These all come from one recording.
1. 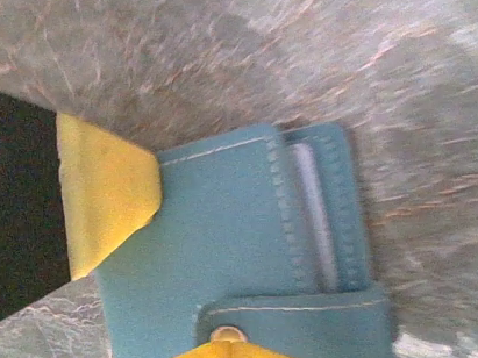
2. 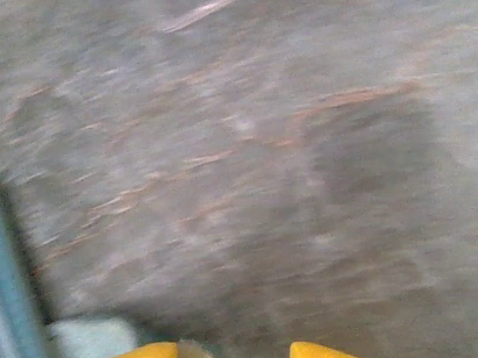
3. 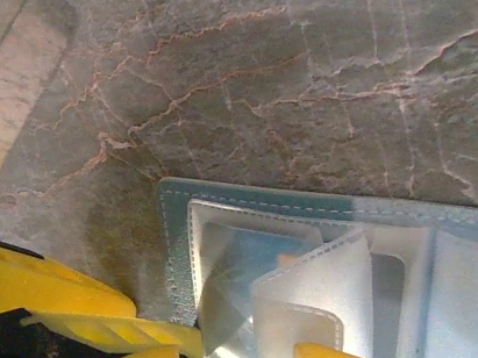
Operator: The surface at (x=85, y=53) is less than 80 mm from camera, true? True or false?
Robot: False
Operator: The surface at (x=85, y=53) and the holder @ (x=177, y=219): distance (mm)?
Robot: 56
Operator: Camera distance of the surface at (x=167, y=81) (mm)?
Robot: 124
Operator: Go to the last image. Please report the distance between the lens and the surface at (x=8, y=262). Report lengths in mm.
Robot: 127
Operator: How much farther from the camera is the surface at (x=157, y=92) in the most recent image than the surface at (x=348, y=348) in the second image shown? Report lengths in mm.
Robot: 25
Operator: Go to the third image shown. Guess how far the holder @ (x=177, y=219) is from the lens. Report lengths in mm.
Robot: 137
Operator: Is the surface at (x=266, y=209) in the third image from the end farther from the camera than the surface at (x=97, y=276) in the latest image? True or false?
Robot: False
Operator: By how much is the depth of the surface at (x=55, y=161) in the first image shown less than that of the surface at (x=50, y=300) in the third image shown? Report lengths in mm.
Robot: 41
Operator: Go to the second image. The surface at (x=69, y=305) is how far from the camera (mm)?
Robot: 119
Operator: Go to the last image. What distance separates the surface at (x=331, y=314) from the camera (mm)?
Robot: 97
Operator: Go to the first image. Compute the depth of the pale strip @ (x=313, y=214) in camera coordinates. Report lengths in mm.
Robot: 114
